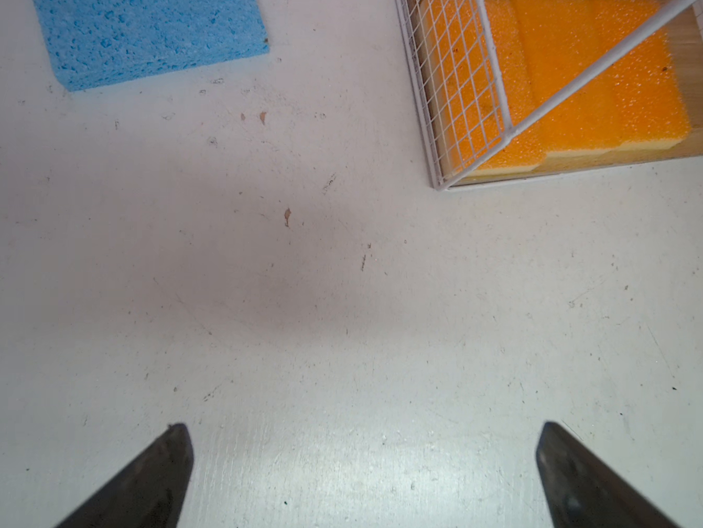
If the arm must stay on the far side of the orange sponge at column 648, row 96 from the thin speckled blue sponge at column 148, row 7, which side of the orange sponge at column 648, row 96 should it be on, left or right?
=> right
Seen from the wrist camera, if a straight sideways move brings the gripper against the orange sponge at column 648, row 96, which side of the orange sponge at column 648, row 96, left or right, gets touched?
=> left
